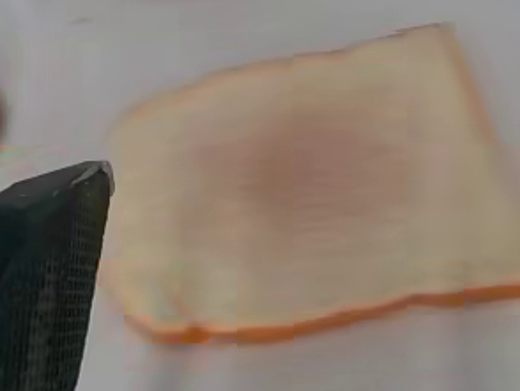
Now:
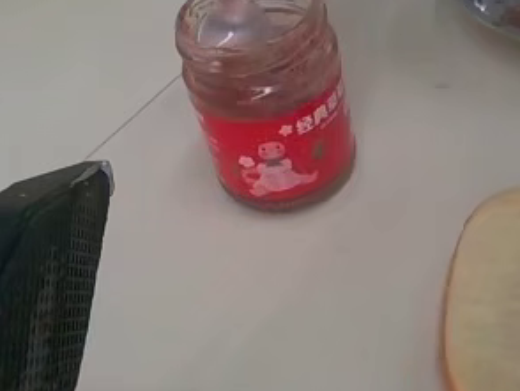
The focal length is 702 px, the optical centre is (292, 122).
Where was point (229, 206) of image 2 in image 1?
out of view
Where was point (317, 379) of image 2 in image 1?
out of view
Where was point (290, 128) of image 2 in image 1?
out of view
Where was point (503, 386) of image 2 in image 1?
[153, 273]
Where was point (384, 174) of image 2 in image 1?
[36, 121]
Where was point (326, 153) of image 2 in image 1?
out of view
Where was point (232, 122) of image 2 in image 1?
out of view
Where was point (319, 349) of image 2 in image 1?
out of view
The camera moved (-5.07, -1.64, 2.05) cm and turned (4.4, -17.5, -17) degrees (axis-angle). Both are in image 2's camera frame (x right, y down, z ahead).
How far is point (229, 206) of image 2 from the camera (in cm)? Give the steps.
In image 1: out of view, so can't triangulate
Depth by eye ~ 28.1 cm
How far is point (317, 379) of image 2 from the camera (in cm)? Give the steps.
In image 1: out of view, so can't triangulate
Depth by eye ~ 21.9 cm
